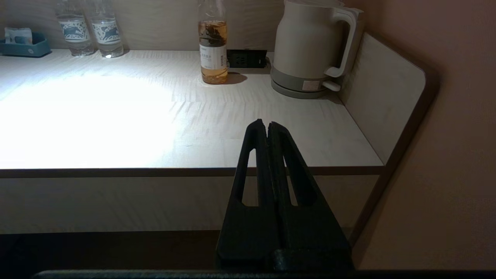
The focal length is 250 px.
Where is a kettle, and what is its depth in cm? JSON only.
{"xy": [307, 63], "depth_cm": 51.1}
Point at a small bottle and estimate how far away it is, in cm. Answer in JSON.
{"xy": [102, 16], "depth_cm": 65.3}
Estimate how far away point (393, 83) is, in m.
0.38
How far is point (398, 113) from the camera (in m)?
0.37
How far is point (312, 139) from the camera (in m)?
0.45
